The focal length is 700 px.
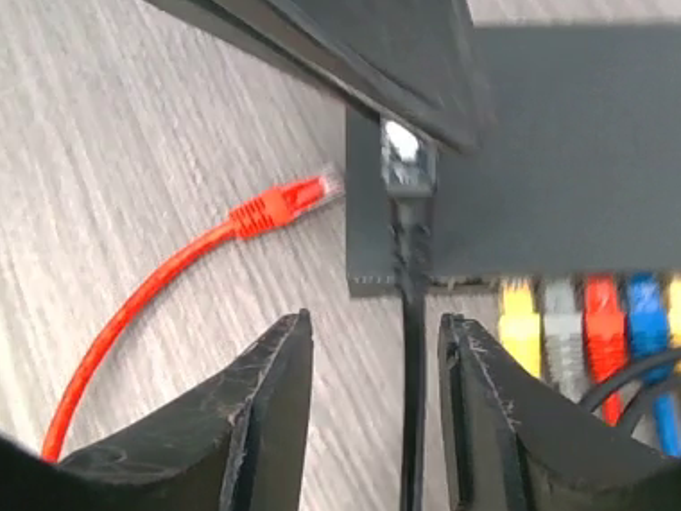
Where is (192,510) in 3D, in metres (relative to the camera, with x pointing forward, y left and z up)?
(0.064, 0.013, -0.023)

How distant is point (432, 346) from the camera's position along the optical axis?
0.808ft

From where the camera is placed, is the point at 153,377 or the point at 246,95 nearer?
the point at 153,377

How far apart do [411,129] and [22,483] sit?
0.398 ft

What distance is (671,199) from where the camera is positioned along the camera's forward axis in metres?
0.230

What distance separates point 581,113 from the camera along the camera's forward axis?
0.799 feet

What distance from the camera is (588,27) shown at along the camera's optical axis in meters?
0.255

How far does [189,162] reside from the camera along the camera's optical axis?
279mm

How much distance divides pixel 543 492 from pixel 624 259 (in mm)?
183

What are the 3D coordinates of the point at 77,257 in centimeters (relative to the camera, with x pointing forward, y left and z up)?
(26.9, 9.8, -0.1)

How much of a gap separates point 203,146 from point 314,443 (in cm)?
12.3

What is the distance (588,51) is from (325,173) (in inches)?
4.21

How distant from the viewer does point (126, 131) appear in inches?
11.22

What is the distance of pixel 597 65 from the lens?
249 mm

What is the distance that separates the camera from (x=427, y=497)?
0.229m

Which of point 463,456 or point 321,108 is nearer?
point 463,456

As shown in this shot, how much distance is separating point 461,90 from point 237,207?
0.138 m

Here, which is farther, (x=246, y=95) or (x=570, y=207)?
(x=246, y=95)

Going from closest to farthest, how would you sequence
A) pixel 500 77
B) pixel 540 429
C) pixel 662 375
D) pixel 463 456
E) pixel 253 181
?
pixel 540 429 < pixel 463 456 < pixel 662 375 < pixel 500 77 < pixel 253 181

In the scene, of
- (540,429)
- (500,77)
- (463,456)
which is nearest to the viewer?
(540,429)

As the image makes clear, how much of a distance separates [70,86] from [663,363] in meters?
0.250

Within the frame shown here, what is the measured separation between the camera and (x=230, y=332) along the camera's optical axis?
0.834 ft

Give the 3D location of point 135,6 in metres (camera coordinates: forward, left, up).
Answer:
(0.305, 0.087, 0.107)
